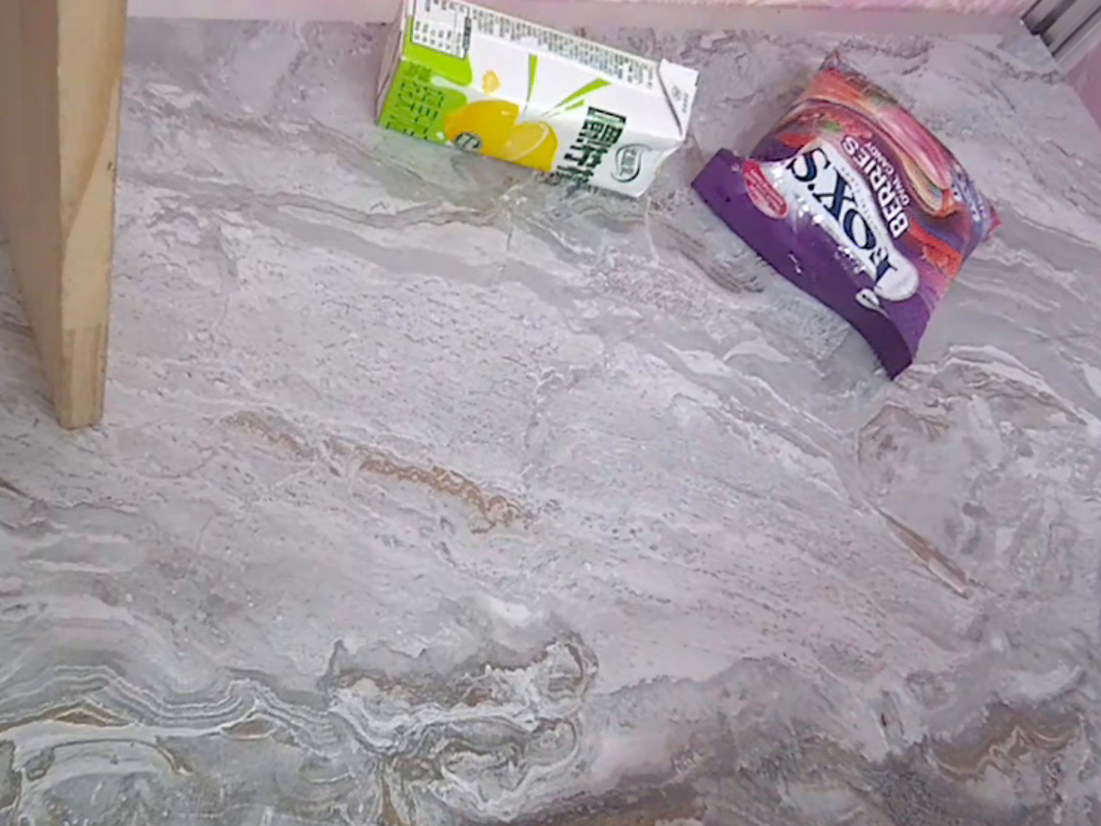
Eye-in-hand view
The purple snack packet stays where it is. Does the green-white carton near 527,111 need to be moved left or right to reach it?
Answer: right
Looking at this image, is the purple snack packet narrow enough for a gripper whose fingers open to 0.23 m? Reply YES or NO.
Answer: YES
